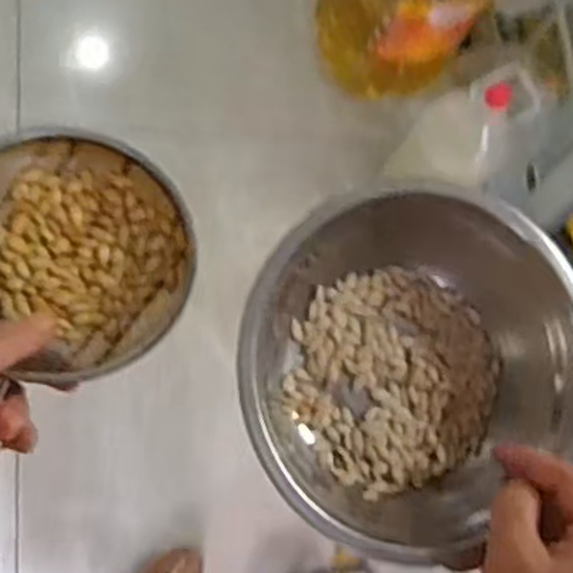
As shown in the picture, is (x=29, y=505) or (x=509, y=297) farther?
(x=29, y=505)

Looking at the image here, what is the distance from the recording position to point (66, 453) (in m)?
1.28

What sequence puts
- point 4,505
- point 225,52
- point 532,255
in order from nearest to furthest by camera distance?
point 532,255, point 4,505, point 225,52

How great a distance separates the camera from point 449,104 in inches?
54.05

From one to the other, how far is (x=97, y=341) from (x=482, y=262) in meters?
0.20

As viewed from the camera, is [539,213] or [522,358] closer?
[522,358]

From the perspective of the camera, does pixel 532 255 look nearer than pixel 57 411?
Yes

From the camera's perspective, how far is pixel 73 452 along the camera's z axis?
128.7 cm

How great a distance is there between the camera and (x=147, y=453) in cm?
130.3

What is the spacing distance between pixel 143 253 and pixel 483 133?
1038 millimetres

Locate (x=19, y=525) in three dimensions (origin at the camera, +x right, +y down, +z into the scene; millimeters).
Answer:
(-389, 347, 1239)

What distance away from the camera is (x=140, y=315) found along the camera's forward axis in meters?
0.45

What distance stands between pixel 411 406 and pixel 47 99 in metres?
1.20

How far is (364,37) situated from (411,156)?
287 millimetres

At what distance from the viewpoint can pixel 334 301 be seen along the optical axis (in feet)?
1.54

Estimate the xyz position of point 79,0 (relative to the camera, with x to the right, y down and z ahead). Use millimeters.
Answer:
(-387, -530, 1653)

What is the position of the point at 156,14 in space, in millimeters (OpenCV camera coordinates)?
(-252, -521, 1716)

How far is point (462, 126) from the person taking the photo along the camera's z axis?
1.39 meters

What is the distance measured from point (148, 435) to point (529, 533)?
97.2 centimetres

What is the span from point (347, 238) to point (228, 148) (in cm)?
129.0

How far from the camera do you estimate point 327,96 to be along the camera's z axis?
5.746ft

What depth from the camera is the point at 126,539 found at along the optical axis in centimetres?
126.3

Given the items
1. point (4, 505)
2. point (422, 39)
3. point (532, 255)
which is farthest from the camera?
point (422, 39)
